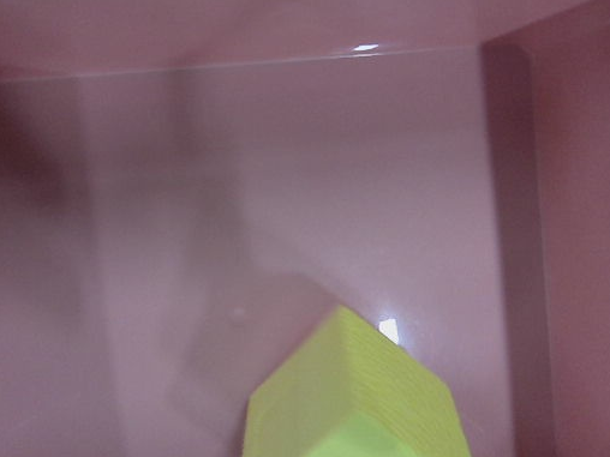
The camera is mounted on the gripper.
Quick one: depth of the surface at (13, 203)? Answer in a sentence.
I'd estimate 22.5 centimetres.
Tell me the distance from the viewpoint to the surface at (154, 383). Tell me briefly.
About 24.3 centimetres.
the surface at (561, 373) or the surface at (273, 13) nearer to camera
Answer in a sentence.
The nearer one is the surface at (273, 13).
If you stretched a string from the surface at (478, 392) straight to the surface at (476, 185), how long would it be? Tell me briefly.
About 10.0 centimetres apart.
How far off is the surface at (476, 185) from whoever took this picture? Tell me briefly.
About 26.1 centimetres.
Tell me how far it is between the surface at (155, 101) and the surface at (154, 383). Tell me briefly.
Straight line: 12.1 centimetres.
Depth of the surface at (478, 392) from the viewer? Tell me briefly.
Estimated at 27.2 centimetres.
distance the surface at (13, 203) and the surface at (273, 13)
Tell me briefly.
Approximately 13.1 centimetres.
